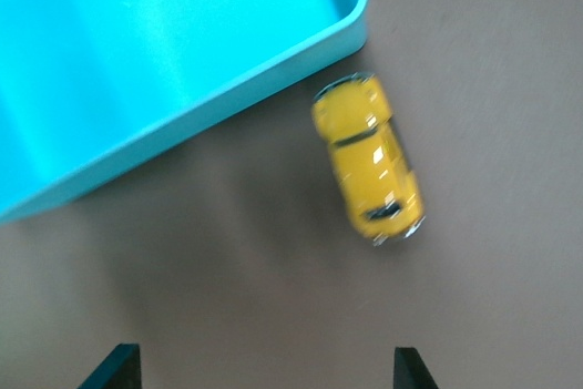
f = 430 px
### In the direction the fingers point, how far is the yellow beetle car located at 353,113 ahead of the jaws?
0.096m

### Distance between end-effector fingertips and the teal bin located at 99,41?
0.276m

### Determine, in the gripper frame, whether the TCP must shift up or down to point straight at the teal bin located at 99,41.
Up

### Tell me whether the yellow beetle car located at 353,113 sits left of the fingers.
No

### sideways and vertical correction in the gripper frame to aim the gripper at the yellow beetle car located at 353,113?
0.043m right, 0.101m up

